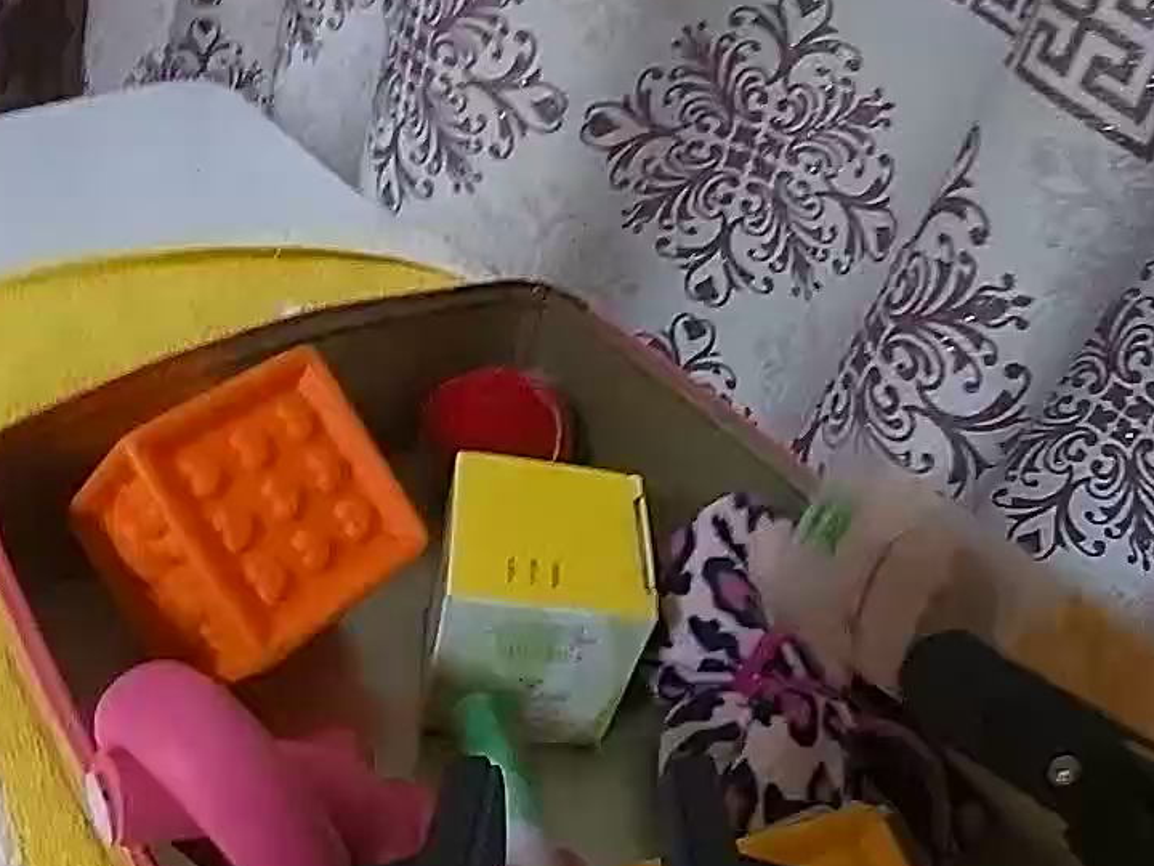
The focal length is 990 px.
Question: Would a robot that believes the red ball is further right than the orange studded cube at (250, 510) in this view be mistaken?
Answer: no

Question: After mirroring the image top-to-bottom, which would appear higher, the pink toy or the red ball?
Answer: the pink toy

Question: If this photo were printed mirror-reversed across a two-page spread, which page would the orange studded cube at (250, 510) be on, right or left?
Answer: right

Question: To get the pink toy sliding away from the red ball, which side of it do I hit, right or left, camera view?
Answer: right

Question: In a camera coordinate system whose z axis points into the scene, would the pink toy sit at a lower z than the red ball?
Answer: yes

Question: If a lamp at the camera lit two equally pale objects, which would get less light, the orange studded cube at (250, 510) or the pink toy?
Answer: the orange studded cube

